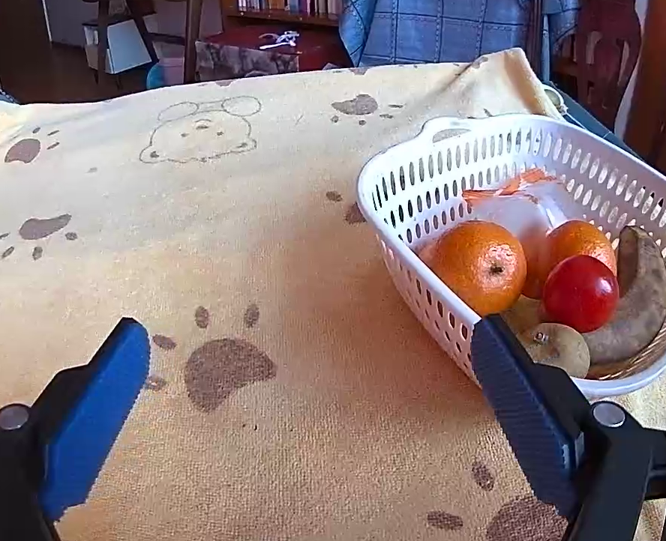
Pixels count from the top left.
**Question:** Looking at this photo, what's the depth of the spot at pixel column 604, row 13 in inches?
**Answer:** approximately 30.8 inches

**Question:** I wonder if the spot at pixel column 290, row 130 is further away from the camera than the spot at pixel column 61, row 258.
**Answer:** yes

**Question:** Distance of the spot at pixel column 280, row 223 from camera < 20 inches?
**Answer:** yes

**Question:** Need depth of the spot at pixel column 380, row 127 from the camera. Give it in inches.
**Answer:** approximately 15.1 inches

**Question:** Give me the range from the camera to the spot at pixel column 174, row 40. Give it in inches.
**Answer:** approximately 97.0 inches

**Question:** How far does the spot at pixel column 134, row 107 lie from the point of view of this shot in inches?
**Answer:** approximately 16.2 inches

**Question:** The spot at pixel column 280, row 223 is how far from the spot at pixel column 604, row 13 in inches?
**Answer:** approximately 38.0 inches

